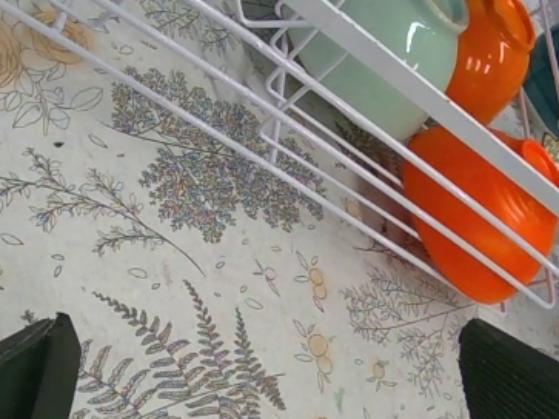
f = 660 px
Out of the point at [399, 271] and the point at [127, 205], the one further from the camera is the point at [399, 271].
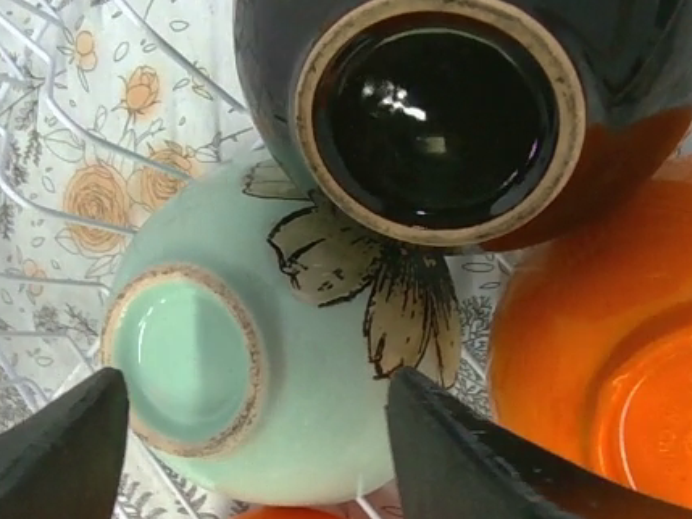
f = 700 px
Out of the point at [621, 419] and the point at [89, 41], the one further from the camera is the point at [89, 41].
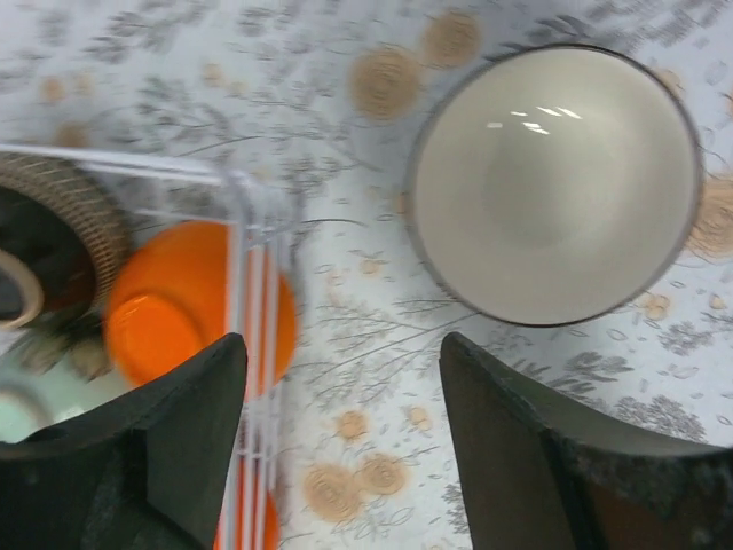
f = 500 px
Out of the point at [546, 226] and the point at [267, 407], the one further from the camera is the point at [267, 407].
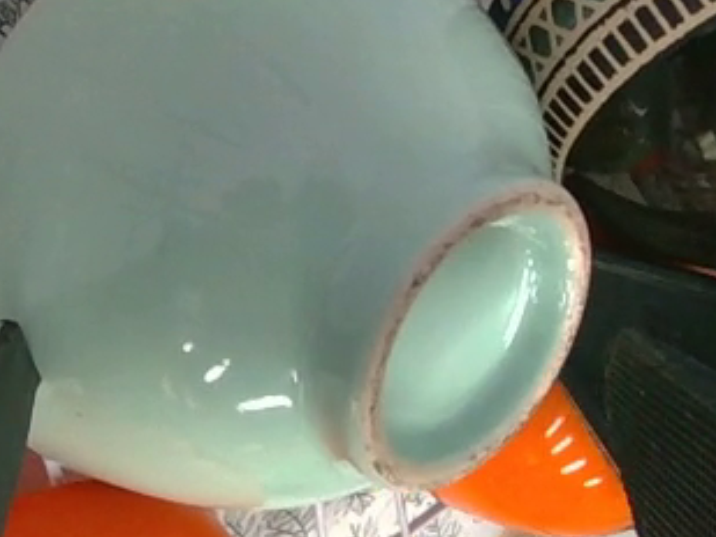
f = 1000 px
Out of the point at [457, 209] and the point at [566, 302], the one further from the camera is the point at [566, 302].
